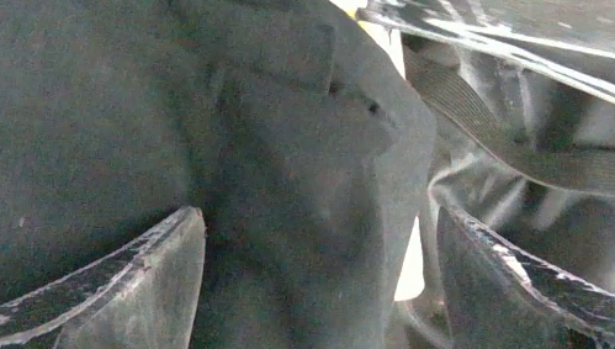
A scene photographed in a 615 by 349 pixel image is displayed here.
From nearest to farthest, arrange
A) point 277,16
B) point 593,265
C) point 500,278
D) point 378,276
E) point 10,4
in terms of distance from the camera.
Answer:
1. point 500,278
2. point 10,4
3. point 277,16
4. point 378,276
5. point 593,265

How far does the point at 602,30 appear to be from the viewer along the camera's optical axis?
0.100 metres

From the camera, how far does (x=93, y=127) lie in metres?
0.134

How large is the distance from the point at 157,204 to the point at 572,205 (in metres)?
0.229

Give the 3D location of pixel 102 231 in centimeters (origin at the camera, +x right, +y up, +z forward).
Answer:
(-5.2, -1.4, 13.7)

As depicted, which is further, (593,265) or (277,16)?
(593,265)

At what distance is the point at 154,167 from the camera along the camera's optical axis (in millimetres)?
143

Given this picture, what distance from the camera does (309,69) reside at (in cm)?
15.4

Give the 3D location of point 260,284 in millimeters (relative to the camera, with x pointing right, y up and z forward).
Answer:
(-13, -31, 154)

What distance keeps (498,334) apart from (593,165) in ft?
0.677

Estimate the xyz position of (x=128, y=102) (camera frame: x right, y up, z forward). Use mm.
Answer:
(-46, 19, 138)

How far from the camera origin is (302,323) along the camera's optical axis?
157mm

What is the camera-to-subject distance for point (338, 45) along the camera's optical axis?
165 millimetres

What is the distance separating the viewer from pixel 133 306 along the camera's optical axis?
3.76 inches

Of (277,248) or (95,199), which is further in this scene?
(277,248)

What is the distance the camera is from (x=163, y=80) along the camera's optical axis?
0.142m

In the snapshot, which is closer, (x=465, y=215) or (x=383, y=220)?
(x=465, y=215)

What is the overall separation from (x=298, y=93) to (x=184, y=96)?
0.032m

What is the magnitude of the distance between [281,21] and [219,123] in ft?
0.112

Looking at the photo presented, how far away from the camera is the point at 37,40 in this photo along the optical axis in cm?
12.7

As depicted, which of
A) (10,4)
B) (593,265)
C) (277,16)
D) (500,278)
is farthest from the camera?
(593,265)

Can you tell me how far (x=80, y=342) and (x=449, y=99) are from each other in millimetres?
219

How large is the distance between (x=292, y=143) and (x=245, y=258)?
35 millimetres
